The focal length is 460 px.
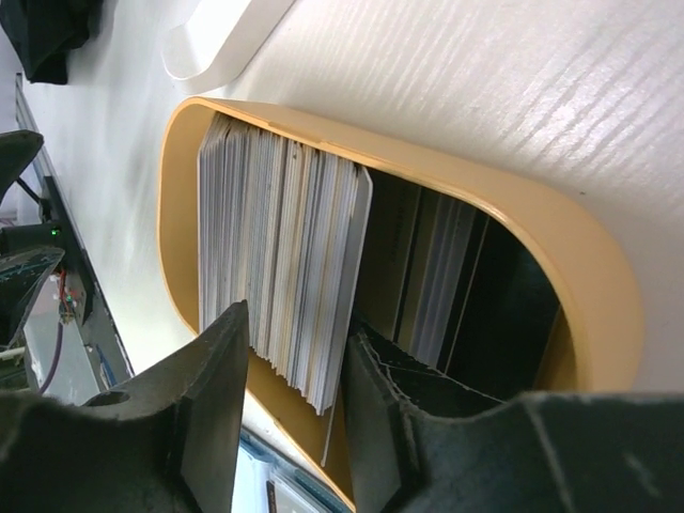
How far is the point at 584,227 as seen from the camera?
106 mm

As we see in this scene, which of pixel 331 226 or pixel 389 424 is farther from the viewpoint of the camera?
pixel 331 226

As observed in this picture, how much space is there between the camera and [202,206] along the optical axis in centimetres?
17.5

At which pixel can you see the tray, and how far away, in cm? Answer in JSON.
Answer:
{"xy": [600, 289], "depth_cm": 9.3}

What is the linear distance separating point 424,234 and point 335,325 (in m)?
0.038

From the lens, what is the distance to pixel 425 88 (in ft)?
0.496

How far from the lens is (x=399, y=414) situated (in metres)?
0.066

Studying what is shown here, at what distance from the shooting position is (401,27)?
0.507 feet

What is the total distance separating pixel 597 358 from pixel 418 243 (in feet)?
0.194

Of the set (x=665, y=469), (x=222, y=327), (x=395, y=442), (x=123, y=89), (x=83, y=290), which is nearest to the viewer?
(x=665, y=469)

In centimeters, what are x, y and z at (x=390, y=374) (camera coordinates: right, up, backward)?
(0.9, -2.2, -8.8)

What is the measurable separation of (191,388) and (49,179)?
59.6cm

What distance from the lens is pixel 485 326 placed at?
5.11 inches

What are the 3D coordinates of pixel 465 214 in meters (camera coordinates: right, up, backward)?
(0.031, 0.011, -0.123)

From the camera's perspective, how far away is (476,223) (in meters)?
0.124

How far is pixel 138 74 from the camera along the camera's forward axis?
1.035 ft

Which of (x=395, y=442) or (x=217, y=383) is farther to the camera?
(x=217, y=383)

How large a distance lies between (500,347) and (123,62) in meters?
0.336
